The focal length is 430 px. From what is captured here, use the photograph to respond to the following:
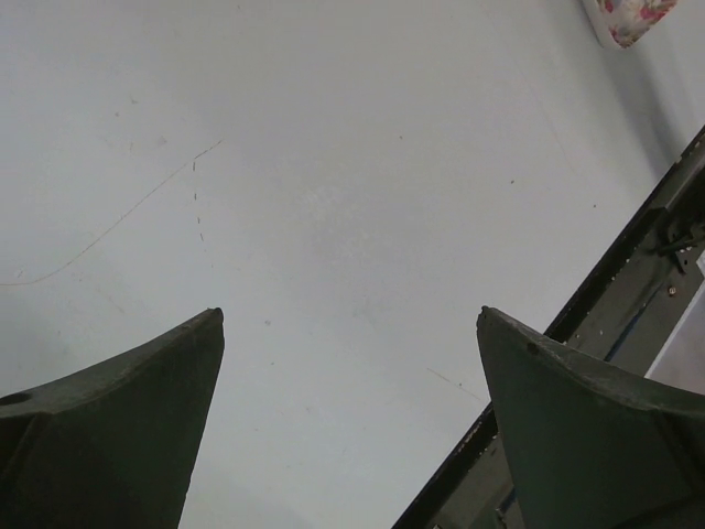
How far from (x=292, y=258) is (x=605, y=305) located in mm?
349

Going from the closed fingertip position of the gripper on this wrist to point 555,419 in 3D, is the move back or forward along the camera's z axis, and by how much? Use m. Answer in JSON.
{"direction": "back", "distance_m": 0.058}

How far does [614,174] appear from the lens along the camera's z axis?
46.9 centimetres

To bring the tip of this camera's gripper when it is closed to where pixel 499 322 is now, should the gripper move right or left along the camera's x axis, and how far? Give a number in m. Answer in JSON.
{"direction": "right", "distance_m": 0.045}

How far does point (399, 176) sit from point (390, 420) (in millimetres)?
194

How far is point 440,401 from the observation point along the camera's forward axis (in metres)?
0.362

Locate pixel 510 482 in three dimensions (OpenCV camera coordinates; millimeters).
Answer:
(142, 197, 392)

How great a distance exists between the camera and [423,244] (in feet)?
1.168

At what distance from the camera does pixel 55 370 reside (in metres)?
0.243

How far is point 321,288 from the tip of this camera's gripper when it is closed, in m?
0.167

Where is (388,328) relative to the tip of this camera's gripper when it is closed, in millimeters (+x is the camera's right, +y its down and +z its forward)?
(27, 31, 190)

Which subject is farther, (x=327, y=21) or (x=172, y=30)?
(x=327, y=21)

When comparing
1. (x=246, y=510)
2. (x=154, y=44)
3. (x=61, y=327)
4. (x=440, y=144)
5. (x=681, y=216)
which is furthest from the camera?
(x=681, y=216)

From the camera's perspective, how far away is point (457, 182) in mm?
372

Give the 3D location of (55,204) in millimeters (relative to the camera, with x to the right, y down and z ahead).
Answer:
(-172, -36, 244)

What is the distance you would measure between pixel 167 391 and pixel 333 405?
227 mm

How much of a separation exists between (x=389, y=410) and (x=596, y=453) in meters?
0.276

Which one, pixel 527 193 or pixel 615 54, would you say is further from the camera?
pixel 615 54

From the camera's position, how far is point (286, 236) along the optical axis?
30.4cm

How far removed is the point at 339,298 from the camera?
1.056ft

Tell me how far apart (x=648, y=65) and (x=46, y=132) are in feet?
1.964

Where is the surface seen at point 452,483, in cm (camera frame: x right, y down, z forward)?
(8.3, 18.6, 36.8)

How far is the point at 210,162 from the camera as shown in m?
0.282

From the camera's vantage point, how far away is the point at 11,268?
0.234m

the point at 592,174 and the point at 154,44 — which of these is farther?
the point at 592,174

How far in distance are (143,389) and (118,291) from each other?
191 millimetres

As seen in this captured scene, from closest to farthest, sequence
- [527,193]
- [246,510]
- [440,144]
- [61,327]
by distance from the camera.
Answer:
[61,327]
[246,510]
[440,144]
[527,193]
